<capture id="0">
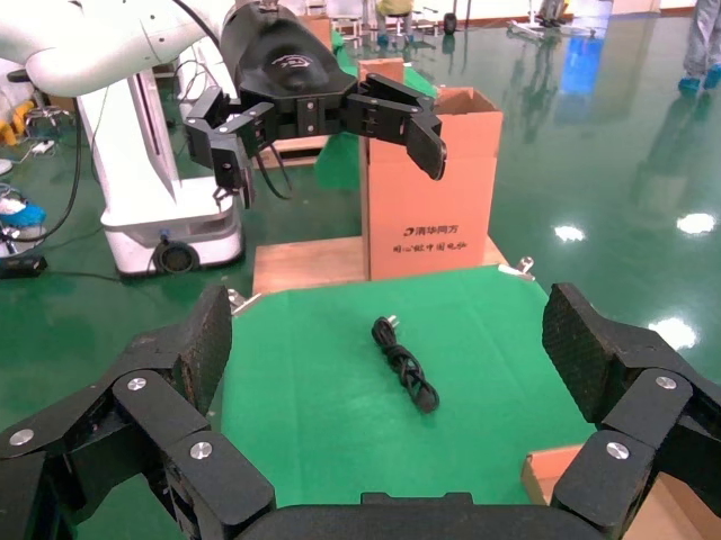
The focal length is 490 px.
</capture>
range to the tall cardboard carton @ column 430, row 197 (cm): 128
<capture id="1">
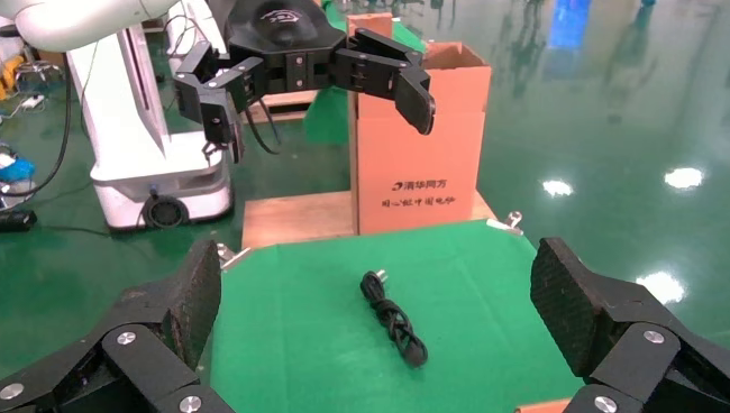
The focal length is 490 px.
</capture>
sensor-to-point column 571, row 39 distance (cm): 366
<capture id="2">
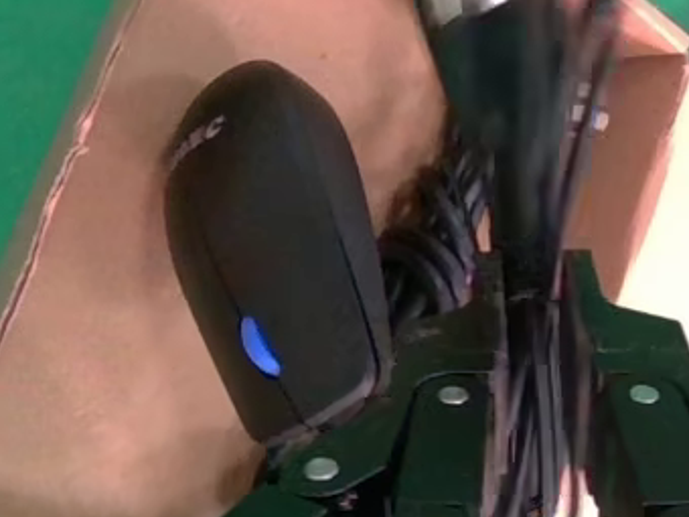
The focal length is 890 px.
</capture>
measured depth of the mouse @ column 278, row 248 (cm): 25
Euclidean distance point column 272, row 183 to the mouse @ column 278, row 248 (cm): 2
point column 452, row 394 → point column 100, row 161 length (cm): 19
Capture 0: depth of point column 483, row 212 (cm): 133
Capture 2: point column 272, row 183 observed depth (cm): 25
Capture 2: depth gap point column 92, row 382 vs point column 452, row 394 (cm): 16
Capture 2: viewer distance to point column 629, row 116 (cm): 33
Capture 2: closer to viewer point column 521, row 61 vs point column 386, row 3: point column 521, row 61
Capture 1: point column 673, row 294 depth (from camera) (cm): 152
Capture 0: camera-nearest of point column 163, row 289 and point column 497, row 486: point column 497, row 486
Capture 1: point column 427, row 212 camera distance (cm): 140
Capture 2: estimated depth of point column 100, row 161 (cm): 27
